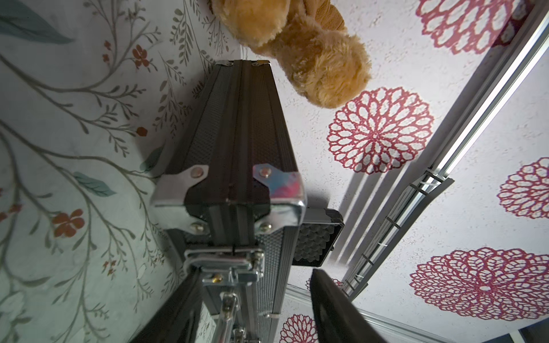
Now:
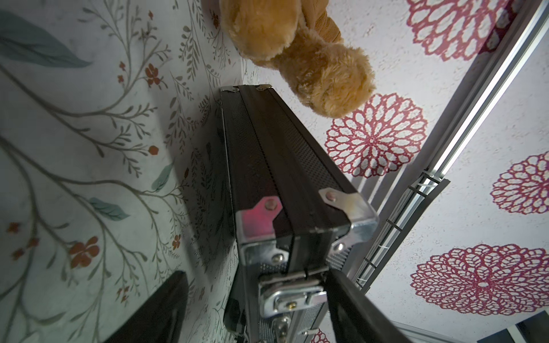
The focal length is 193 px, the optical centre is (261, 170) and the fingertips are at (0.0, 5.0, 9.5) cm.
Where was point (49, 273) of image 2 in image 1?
[32, 238]
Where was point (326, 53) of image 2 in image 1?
[322, 40]
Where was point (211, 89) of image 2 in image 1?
[205, 75]
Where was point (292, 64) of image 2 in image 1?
[288, 52]
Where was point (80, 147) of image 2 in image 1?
[62, 122]
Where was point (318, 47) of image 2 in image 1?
[314, 34]
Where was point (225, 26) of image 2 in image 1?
[216, 10]
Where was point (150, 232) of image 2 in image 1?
[138, 211]
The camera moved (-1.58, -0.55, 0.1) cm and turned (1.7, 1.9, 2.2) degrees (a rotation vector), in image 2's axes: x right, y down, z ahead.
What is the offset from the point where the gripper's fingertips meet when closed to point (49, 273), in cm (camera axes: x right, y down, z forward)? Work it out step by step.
Same point in image 1: (32, 238)
Lens distortion: small
Corrected for the turn = (32, 238) rotated by (-1.7, -1.9, -2.2) degrees = (16, 257)
Parallax in x = 16 - 49 = -33 px
Pixels from centre = 16 - 261 = -245 px
Depth = (focal length × move right - pixels from centre × move ahead) / parallax = (193 × (-1.58) - (-245) × 0.1) / (-33) = (-304.94 - (-24.5)) / (-33) = -280.44 / (-33) = 8.5 cm
Right of the camera ≈ -9.4 cm
Down from the camera ≈ 4.3 cm
From the fingertips = (right, down, depth) - fingertips = (-9.4, 4.3, 8.5) - (0.0, 5.0, 9.5) = (-9.4, -0.7, -1.0) cm
Is that point where the fingertips would close? no
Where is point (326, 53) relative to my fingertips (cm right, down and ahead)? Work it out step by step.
Same point in image 1: (322, 40)
Lens distortion: small
Corrected for the turn = (322, 40) rotated by (-1.7, -1.9, -2.2) degrees = (309, 47)
Parallax in x = 309 - 326 = -17 px
Pixels from centre = 309 - 261 = 48 px
Depth = (focal length × move right - pixels from centre × move ahead) / parallax = (193 × (-1.58) - 48 × 0.1) / (-17) = (-304.94 - 4.8) / (-17) = -309.74 / (-17) = 18.2 cm
Right of the camera ≈ 6.2 cm
Down from the camera ≈ -10.4 cm
From the fingertips = (right, down, depth) - fingertips = (6.2, -10.4, 18.2) - (0.0, 5.0, 9.5) = (6.2, -15.4, 8.7) cm
Is that point where the fingertips would close? no
